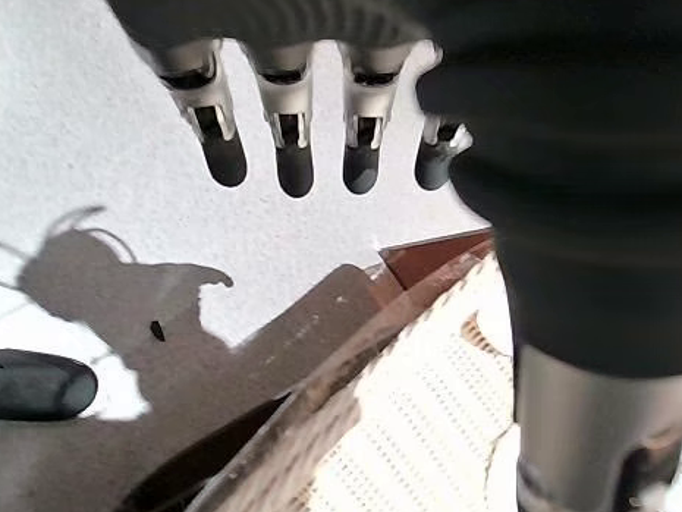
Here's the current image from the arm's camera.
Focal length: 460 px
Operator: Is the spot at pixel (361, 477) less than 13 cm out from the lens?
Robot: No.
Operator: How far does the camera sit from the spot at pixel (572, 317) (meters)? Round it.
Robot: Depth: 0.06 m.
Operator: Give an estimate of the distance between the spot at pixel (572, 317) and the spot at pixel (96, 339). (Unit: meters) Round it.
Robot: Somewhere around 0.52 m.
